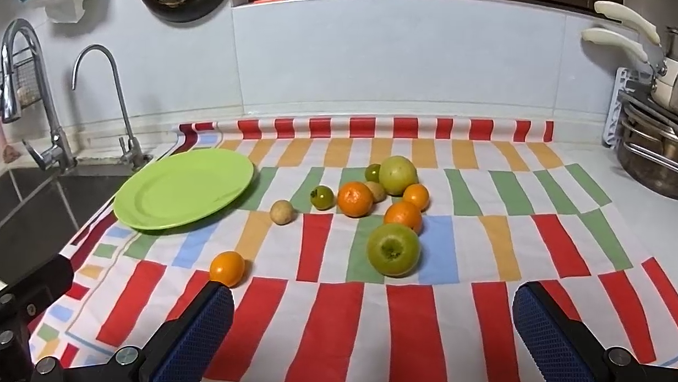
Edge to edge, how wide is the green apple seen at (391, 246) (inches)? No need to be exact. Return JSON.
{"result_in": 2}

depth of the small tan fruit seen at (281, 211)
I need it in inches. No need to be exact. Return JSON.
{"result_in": 15}

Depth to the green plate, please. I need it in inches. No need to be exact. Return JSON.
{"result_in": 18}

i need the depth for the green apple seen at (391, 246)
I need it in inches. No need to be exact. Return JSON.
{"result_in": 12}

